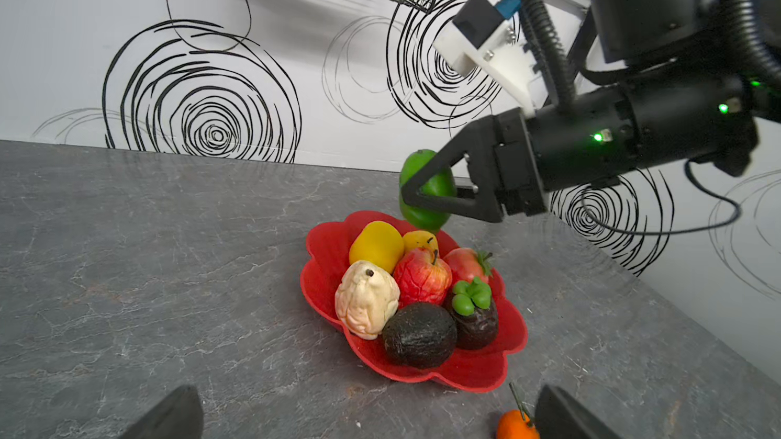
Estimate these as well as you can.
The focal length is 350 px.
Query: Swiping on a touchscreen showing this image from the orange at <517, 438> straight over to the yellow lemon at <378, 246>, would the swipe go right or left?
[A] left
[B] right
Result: [A] left
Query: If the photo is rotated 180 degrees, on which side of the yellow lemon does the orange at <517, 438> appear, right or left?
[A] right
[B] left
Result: [B] left
